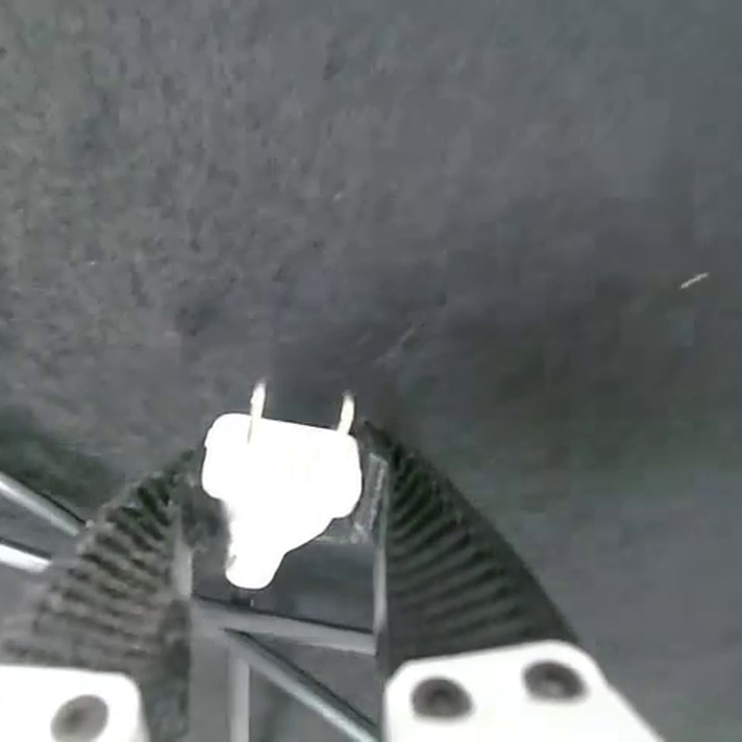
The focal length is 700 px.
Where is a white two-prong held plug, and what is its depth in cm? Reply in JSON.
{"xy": [279, 479], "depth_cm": 11.9}
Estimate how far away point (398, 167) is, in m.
0.112
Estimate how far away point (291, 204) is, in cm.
11.6
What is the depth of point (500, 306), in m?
0.123
